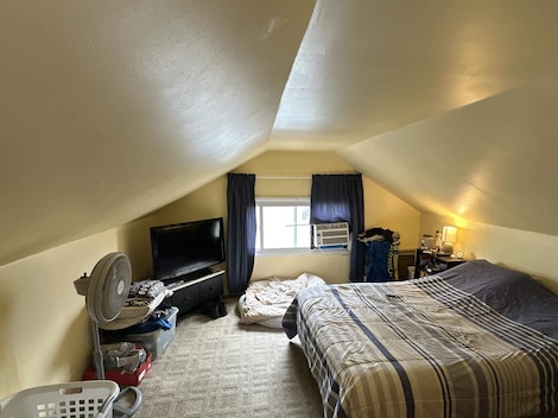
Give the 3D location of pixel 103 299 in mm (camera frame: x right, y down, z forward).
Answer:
(-930, 496, 1910)

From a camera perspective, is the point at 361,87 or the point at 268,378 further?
the point at 268,378

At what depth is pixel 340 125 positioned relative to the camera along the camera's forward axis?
8.12 feet

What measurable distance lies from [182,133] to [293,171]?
3.26 meters

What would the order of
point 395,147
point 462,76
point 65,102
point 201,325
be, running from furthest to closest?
point 201,325 → point 395,147 → point 462,76 → point 65,102

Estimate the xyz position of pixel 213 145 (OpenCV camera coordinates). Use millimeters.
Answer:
(-368, -360, 2043)

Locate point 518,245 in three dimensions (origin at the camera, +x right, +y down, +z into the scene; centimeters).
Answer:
(220, 33, 289)

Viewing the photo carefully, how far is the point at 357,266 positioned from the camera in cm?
468

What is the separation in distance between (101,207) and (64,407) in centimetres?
112

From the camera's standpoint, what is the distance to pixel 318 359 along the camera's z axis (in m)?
2.19

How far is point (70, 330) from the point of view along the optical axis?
8.41 ft

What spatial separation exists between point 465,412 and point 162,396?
2049mm

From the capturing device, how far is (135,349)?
9.18 ft

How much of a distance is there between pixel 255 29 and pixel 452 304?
2677 mm

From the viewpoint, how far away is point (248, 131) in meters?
2.25

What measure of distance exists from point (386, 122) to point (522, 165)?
85cm

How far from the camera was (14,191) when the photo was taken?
3.16 ft

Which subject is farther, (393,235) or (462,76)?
(393,235)

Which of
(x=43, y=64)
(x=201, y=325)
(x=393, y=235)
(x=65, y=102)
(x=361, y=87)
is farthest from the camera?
(x=393, y=235)

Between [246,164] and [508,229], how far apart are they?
3102 millimetres

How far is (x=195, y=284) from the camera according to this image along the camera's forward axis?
387 centimetres

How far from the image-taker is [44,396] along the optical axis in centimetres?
188

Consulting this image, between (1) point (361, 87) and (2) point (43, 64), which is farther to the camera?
(1) point (361, 87)
